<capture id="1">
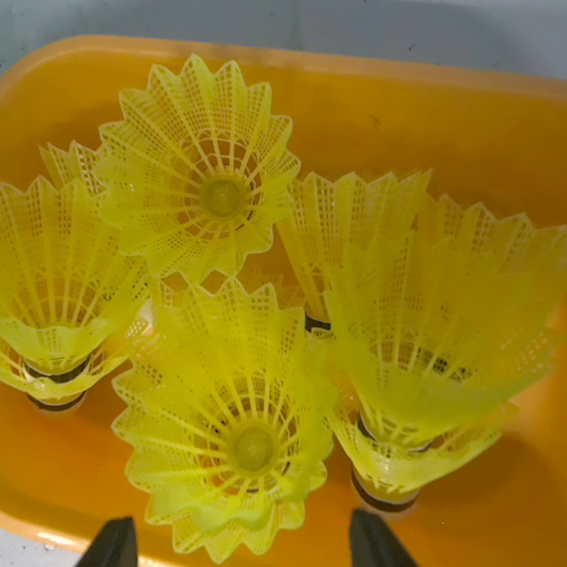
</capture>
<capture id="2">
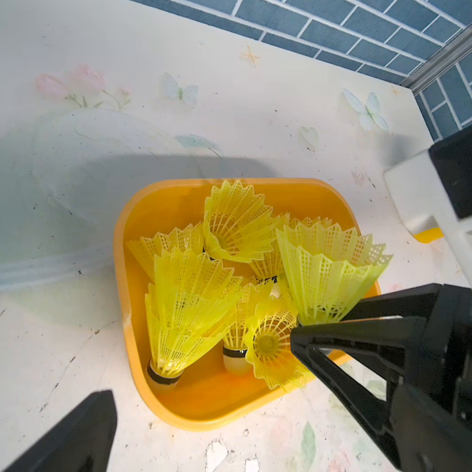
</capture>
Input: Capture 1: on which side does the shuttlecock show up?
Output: left
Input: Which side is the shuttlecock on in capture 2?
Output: right
